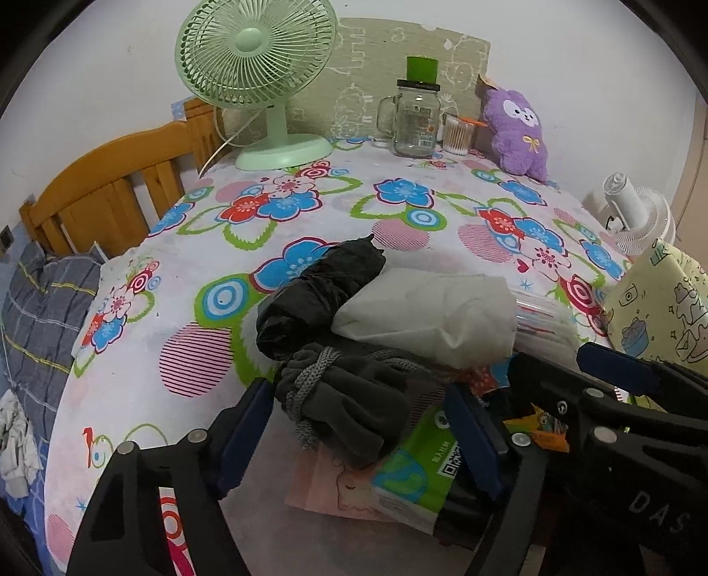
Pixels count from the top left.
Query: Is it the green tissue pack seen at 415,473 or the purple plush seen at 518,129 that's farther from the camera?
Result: purple plush
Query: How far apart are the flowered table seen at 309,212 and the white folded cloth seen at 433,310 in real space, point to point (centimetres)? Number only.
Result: 19.5
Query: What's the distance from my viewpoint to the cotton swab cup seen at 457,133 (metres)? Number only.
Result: 0.418
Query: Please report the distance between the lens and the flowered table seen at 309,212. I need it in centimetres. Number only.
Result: 26.7
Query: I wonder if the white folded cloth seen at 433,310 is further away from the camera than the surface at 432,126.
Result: no
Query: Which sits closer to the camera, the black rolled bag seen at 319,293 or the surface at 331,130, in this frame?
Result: black rolled bag seen at 319,293
